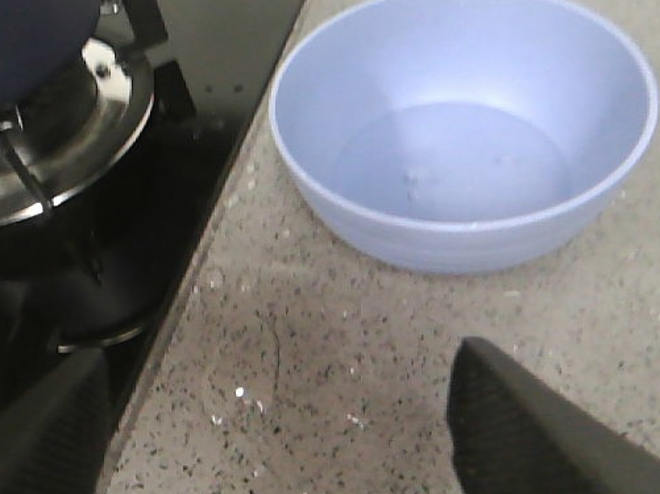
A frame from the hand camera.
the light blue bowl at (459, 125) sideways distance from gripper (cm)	9.0 to the right
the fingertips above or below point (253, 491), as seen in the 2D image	above
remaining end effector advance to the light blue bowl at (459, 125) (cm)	21.8
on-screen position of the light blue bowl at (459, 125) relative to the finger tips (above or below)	above
